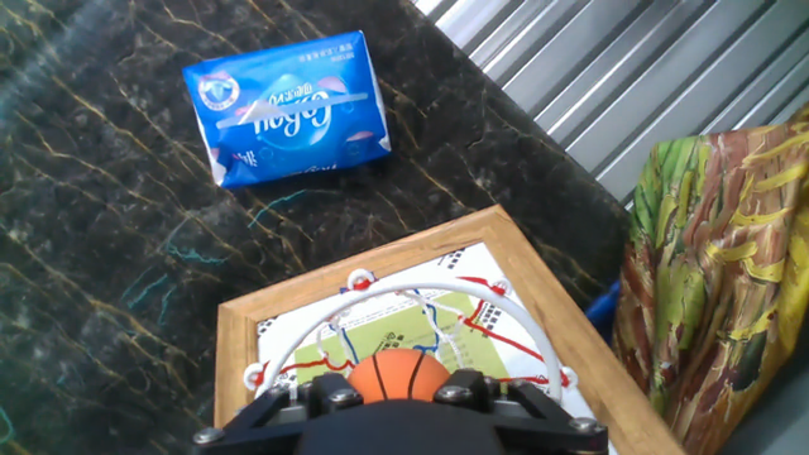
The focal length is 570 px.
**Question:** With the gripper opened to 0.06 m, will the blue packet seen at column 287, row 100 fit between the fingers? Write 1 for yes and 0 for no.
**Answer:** 0

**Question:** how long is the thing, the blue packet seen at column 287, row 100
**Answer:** Probably 13.8 cm.

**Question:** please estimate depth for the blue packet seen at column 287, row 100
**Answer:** Depth: 42.9 cm.

